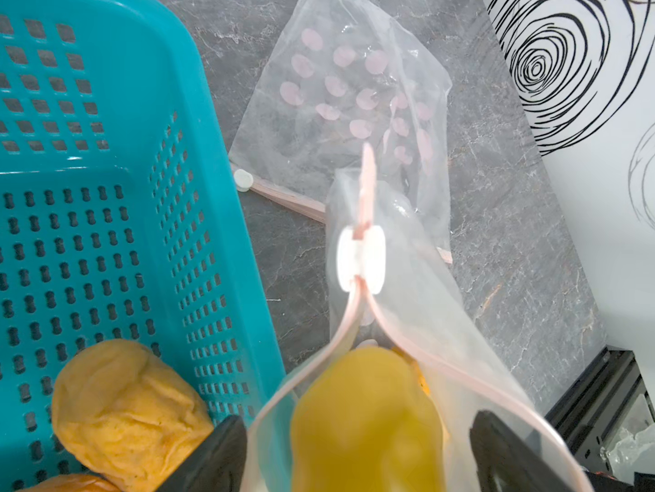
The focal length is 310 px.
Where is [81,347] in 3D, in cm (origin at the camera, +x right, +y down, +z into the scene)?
(-15.2, 5.9, 20.4)

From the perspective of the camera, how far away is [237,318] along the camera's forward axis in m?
0.15

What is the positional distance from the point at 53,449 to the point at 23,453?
12mm

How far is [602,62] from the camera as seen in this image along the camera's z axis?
471mm

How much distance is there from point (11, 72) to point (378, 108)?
0.30 m

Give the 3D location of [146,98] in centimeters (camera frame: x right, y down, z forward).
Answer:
(-10.1, -7.8, 18.7)

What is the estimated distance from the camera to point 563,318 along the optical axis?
431 millimetres

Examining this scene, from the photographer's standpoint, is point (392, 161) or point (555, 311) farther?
point (555, 311)

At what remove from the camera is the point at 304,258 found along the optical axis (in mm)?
282

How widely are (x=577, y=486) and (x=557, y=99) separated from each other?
0.67 meters

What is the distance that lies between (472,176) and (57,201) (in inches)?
17.12

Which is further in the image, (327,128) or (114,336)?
(327,128)

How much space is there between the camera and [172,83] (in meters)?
0.17

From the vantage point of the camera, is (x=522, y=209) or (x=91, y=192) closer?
(x=91, y=192)

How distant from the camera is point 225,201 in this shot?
0.506 ft

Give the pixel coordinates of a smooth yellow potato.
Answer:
[367, 456]

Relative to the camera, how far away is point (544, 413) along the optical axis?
36.8 cm

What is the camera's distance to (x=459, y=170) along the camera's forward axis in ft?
1.34
